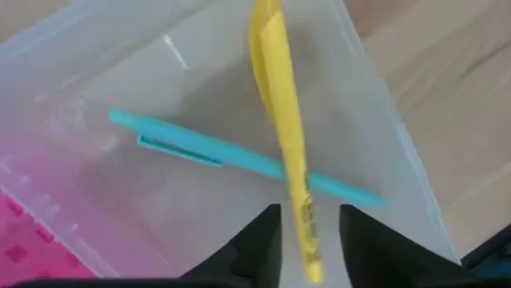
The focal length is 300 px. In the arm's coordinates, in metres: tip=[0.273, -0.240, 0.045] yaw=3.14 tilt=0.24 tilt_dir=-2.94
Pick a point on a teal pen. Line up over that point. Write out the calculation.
Teal pen: at (237, 160)
Where the gripper would land: (298, 198)
Error right in the image: about -0.024 m
Error up in the image: about 0.012 m
Image right, in the arm's axes = (cos(yaw), sin(yaw)) = (cos(3.14), sin(3.14)) = (-1.000, 0.002)
Image up, in the arm's axes = (-sin(yaw), cos(yaw)) = (-0.002, -1.000)
Move = error right * image right + error up * image up = -0.024 * (-1.000, 0.002) + 0.012 * (-0.002, -1.000) = (0.024, -0.012) m
Goal = tip + move = (0.273, -0.240) + (0.024, -0.012) = (0.297, -0.252) m
Length of the move = sqrt(0.024^2 + (-0.012)^2) = 0.027 m
Lined up to begin with (within 0.02 m)? 0.027 >= 0.02, so no
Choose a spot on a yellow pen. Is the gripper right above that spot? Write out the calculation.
Yellow pen: at (287, 145)
Where the gripper would land: (298, 198)
Error right in the image: about -0.005 m
Error up in the image: about 0.024 m
Image right, in the arm's axes = (cos(yaw), sin(yaw)) = (cos(3.14), sin(3.14)) = (-1.000, 0.002)
Image up, in the arm's axes = (-sin(yaw), cos(yaw)) = (-0.002, -1.000)
Move = error right * image right + error up * image up = -0.005 * (-1.000, 0.002) + 0.024 * (-0.002, -1.000) = (0.005, -0.024) m
Goal = tip + move = (0.273, -0.240) + (0.005, -0.024) = (0.278, -0.264) m
Length of the move = sqrt(0.005^2 + (-0.024)^2) = 0.025 m
Lined up (within 0.02 m)? 0.025 >= 0.02, so no
